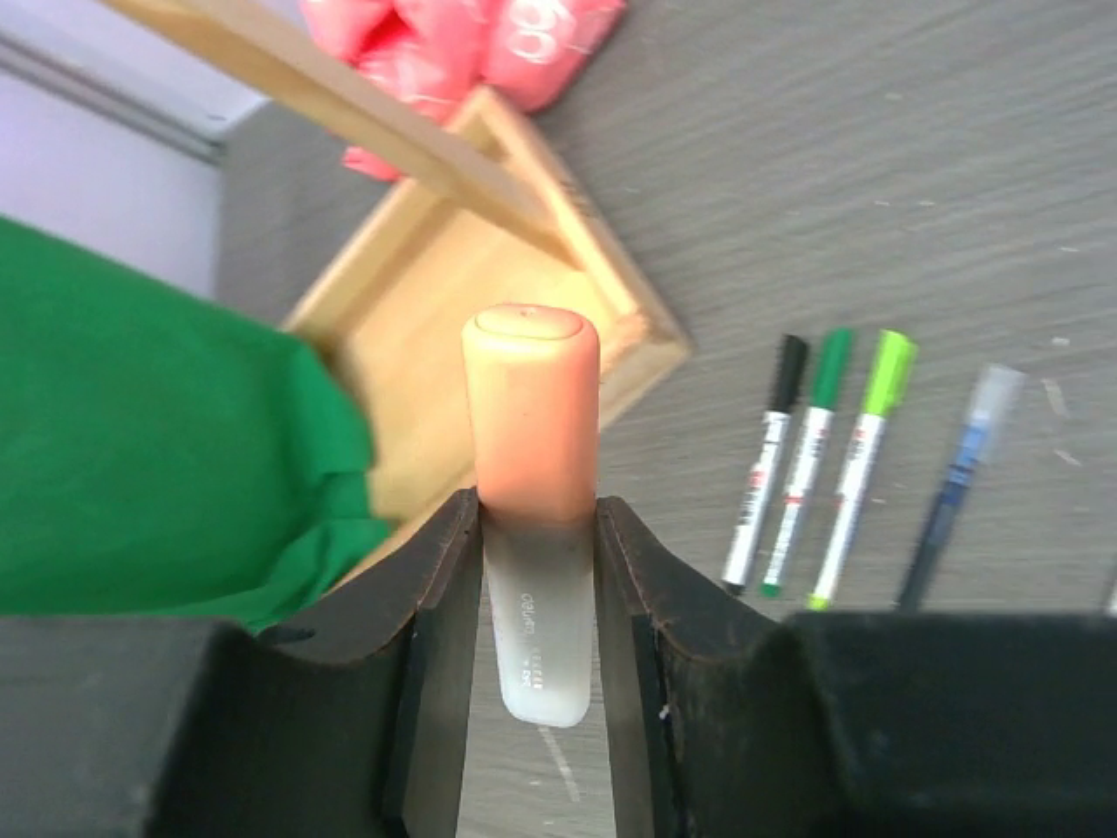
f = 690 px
[request] Test: the orange cap near (533,357) width greater than 1 centimetre?
[reply] yes
[request] At what distance from the camera does the orange cap near (533,357) appear?
[reply] 11.0 centimetres
[request] What depth would a depth sensor at the camera report for the pen near (894,362)?
[reply] 32.6 centimetres
[request] How far are the orange cap near (533,357) and the pen near (894,362) from each other?
[reply] 27.4 centimetres
